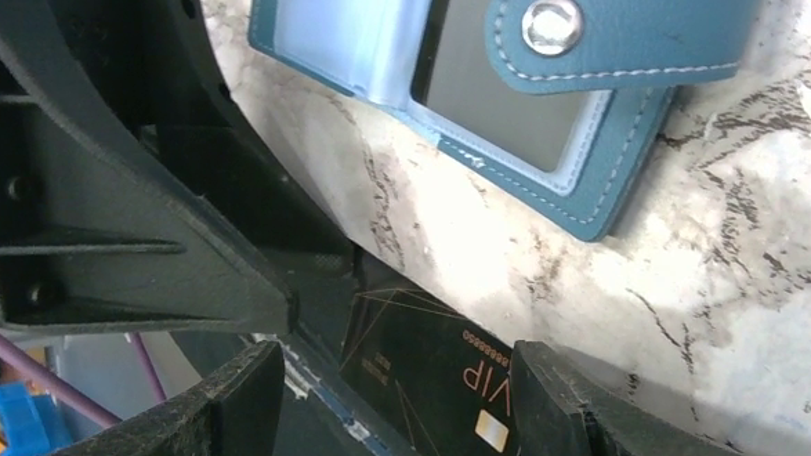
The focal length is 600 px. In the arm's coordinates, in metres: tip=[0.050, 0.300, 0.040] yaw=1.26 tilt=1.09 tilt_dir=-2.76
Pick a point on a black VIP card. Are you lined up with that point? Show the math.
Black VIP card: pixel (427, 365)
Spot straight below the gripper: (484, 336)
Offset right in the image ≈ -0.026 m
Offset up in the image ≈ -0.014 m
Image right, in the arm's axes = (cos(yaw), sin(yaw)) = (cos(1.26), sin(1.26)) = (0.306, 0.952)
Image up, in the arm's axes = (-sin(yaw), cos(yaw)) = (-0.952, 0.306)
Move = offset right × image right + offset up × image up = -0.026 × (0.306, 0.952) + (-0.014) × (-0.952, 0.306) = (0.005, -0.029) m
Target = tip + move = (0.050, 0.300) + (0.005, -0.029) = (0.055, 0.271) m
Length of the move = √(0.005² + (-0.029)²) = 0.029 m
Lined up (within 0.02 m)? 0.029 ≥ 0.02, so no
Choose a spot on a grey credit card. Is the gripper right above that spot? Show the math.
Grey credit card: pixel (517, 120)
Spot straight below the gripper: (484, 336)
Offset right in the image ≈ 0.021 m
Offset up in the image ≈ 0.056 m
Image right, in the arm's axes = (cos(yaw), sin(yaw)) = (cos(1.26), sin(1.26)) = (0.306, 0.952)
Image up, in the arm's axes = (-sin(yaw), cos(yaw)) = (-0.952, 0.306)
Move = offset right × image right + offset up × image up = 0.021 × (0.306, 0.952) + 0.056 × (-0.952, 0.306) = (-0.047, 0.037) m
Target = tip + move = (0.050, 0.300) + (-0.047, 0.037) = (0.003, 0.337) m
Length of the move = √((-0.047)² + 0.037²) = 0.060 m
Lined up (within 0.02 m)? 0.060 ≥ 0.02, so no
